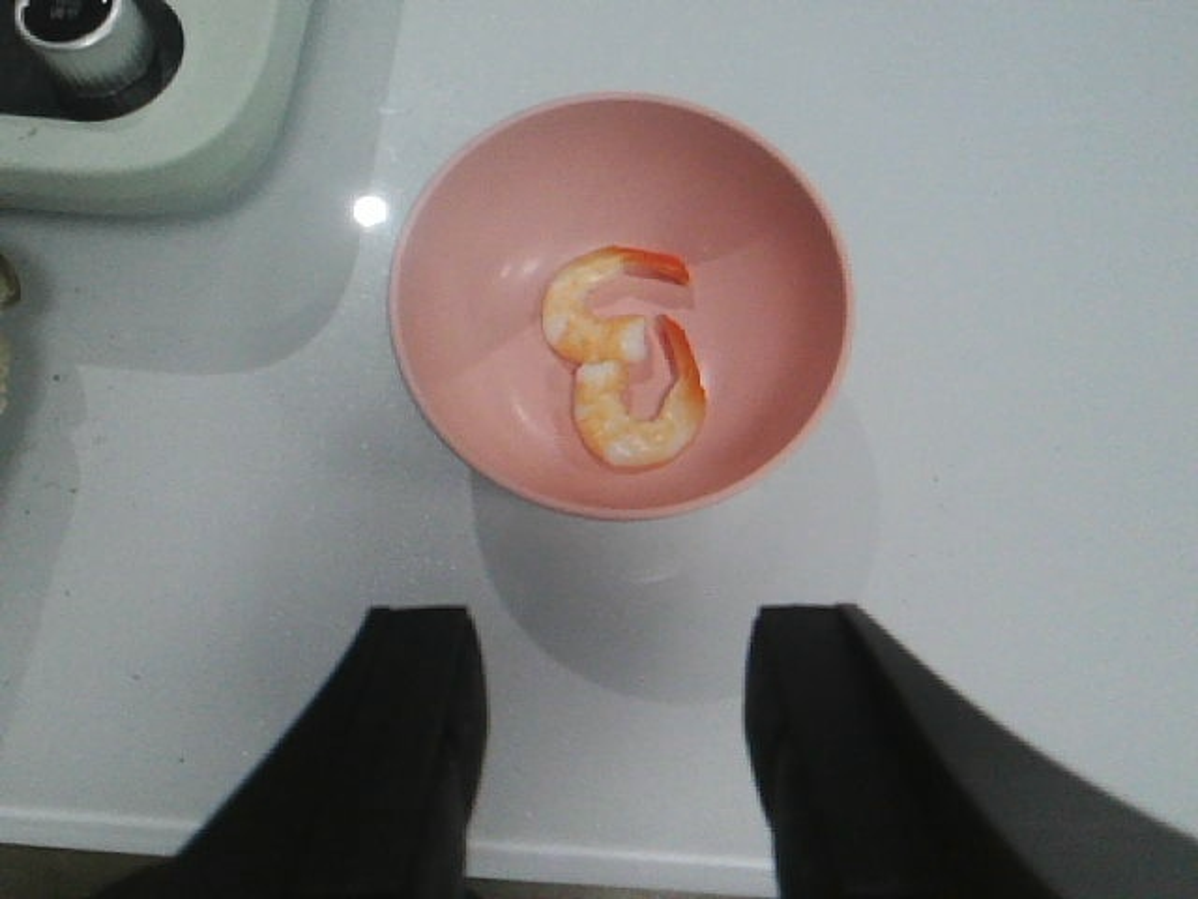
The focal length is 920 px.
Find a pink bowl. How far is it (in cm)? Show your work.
Position in the image: (575, 176)
Edge pixels: (465, 460), (774, 151)
Size in pixels = sqrt((774 - 465)^2 + (460 - 151)^2) = 437 px
Real size ≈ 13.5 cm
Distance = focal length * real size / size in pixels = 920 * 13.5 / 437 = 28.4 cm
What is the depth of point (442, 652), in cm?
10.0
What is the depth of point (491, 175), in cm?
29.0
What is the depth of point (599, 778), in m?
0.283
